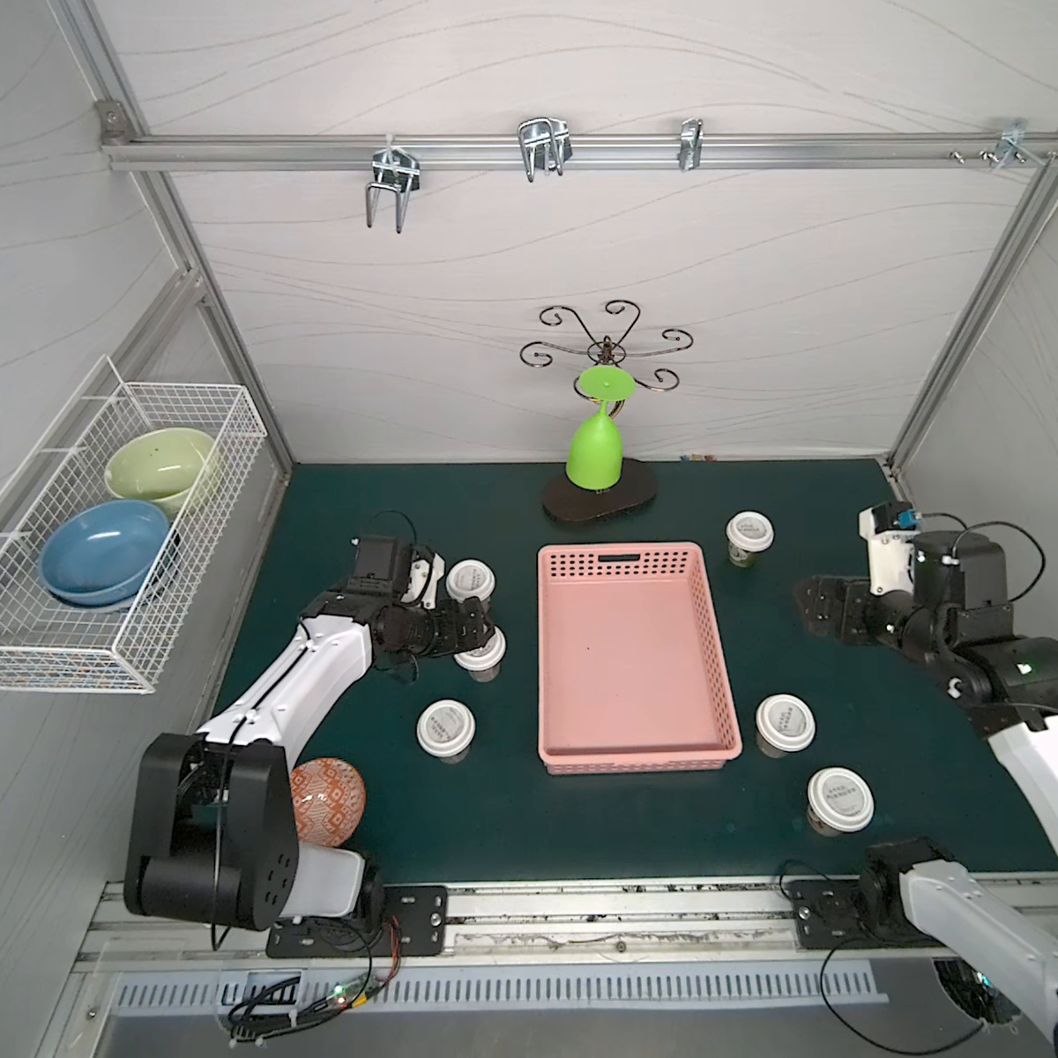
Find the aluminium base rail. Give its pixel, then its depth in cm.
(482, 919), 76.3 cm
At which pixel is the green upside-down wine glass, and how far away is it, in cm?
(594, 449), 92.4 cm
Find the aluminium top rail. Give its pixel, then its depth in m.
(119, 150), 0.786 m
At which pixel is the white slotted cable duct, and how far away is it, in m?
(547, 984), 0.714 m
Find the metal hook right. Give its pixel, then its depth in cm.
(1012, 141), 78.2 cm
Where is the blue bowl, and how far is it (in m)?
(101, 555), 0.664 m
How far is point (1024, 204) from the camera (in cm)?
89.9
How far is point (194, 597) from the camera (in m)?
0.672
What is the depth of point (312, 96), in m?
0.795
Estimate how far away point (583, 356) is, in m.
0.937
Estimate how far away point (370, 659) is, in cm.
62.5
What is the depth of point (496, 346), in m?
1.081
